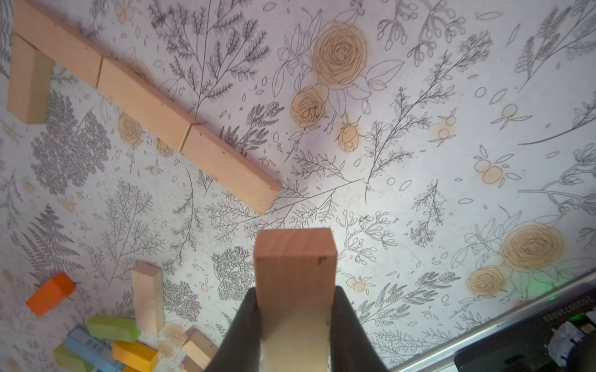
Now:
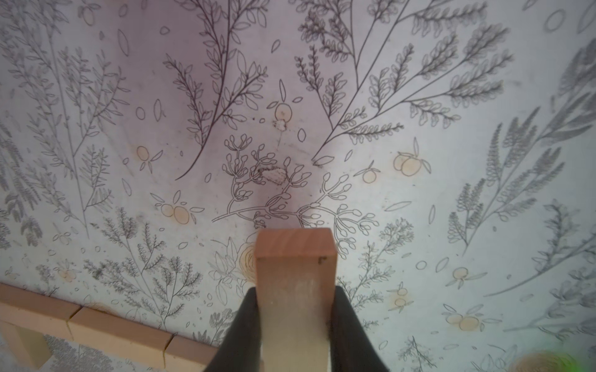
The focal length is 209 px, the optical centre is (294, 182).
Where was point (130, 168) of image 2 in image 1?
out of view
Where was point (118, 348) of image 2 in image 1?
[144, 108]
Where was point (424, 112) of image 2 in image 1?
out of view
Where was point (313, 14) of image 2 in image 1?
out of view
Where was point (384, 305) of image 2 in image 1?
[428, 134]
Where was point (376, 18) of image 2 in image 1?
out of view
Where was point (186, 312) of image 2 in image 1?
[229, 96]
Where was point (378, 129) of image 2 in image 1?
out of view
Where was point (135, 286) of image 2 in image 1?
[191, 47]
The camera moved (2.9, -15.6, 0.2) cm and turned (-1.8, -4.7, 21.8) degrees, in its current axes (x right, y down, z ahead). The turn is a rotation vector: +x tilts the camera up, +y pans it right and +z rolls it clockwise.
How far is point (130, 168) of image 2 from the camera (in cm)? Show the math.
Match in image 1: out of view, so can't triangulate
Estimated depth ≈ 13.3 cm
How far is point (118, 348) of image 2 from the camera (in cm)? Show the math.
Match in image 1: (144, 108)
Lens distortion: small, but non-square pixels can throw off triangulation
Estimated depth ≈ 18.9 cm
